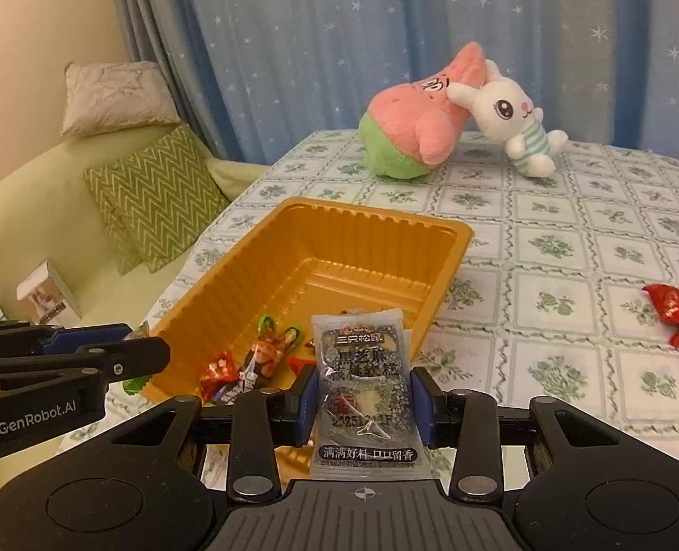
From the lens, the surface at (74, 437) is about 11.8 inches away.
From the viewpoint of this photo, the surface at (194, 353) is 13.0 inches away.
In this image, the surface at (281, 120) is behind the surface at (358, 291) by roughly 31.0 inches.
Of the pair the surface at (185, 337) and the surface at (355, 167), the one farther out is the surface at (355, 167).
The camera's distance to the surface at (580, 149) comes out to 22.8 inches.
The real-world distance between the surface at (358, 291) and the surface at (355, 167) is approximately 11.8 inches.
